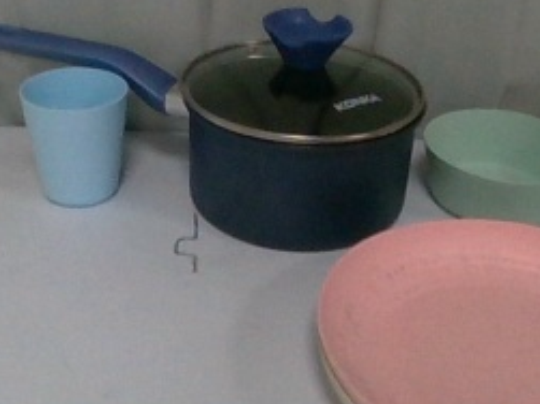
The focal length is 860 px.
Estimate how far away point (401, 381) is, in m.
0.459
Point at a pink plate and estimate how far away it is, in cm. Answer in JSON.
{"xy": [498, 353], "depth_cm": 48.0}
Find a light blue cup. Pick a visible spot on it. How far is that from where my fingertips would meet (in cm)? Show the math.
Where the fingertips would meet: at (278, 380), depth: about 10.2 cm
Light blue cup: at (72, 106), depth: about 63.6 cm
Ahead = object depth - fingertip depth = 63.6 - 10.2 = 53.4 cm
Right of the fingertips: about -10.6 cm
Down from the fingertips: about -9.1 cm
Total distance = sqrt(ahead^2 + right^2 + down^2) = sqrt(53.4^2 + (-10.6)^2 + (-9.1)^2) = 55.2 cm
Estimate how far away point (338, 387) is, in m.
0.431
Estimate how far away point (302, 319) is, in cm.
51.9
